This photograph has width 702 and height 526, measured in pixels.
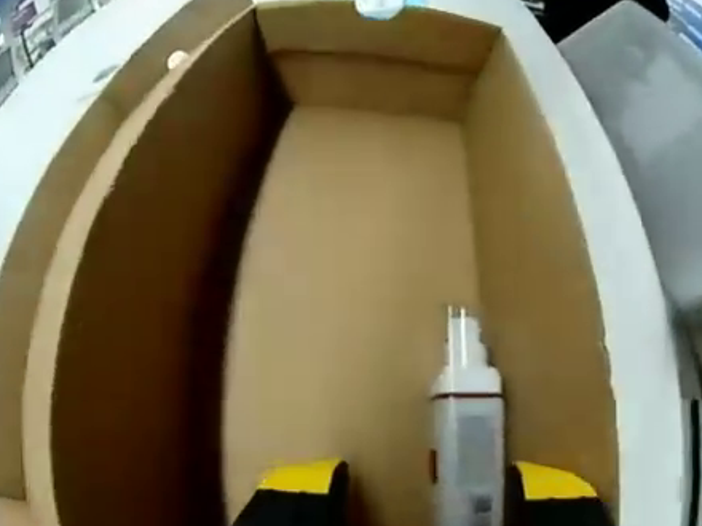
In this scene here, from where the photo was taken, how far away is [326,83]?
0.209 meters

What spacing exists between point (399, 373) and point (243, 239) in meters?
0.110

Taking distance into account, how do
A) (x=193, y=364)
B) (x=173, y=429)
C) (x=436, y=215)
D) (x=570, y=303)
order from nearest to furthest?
1. (x=570, y=303)
2. (x=173, y=429)
3. (x=193, y=364)
4. (x=436, y=215)

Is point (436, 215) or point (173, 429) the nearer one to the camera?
point (173, 429)

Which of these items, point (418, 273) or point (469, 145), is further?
point (469, 145)

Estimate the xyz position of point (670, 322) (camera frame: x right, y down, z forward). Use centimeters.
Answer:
(23.8, 3.8, 16.5)

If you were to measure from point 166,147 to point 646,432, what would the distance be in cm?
30.2

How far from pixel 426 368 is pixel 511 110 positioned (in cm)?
13.6

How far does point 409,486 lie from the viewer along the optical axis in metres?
0.124

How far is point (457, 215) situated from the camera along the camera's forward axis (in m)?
0.190

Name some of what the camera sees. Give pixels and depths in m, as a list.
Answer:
- small white tube [466,464]: 0.105 m

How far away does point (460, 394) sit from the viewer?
118 millimetres

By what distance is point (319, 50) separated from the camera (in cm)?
18.5

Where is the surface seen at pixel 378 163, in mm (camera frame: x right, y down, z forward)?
(16, -63, 206)

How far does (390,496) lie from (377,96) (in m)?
0.239

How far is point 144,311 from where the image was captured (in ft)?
0.358

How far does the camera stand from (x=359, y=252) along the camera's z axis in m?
0.178

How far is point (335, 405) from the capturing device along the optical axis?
0.467 feet
